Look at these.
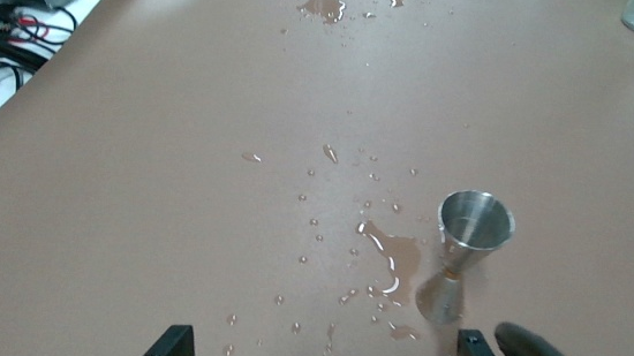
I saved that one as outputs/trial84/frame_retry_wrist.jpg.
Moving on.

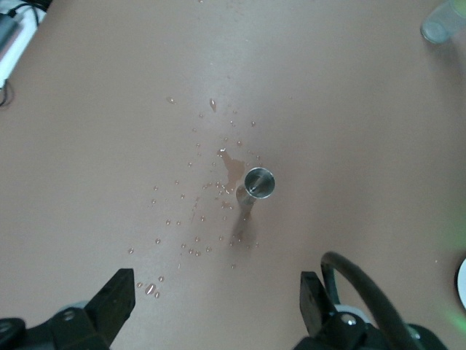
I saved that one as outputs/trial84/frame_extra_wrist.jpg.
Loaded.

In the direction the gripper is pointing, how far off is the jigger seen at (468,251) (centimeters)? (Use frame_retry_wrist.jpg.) 11.4
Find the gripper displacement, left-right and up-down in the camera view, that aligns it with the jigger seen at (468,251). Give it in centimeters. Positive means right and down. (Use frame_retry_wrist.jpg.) 8.1, -0.9
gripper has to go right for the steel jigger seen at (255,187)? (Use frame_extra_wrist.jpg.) Yes
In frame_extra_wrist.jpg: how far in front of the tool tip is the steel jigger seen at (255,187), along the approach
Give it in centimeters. 28.4
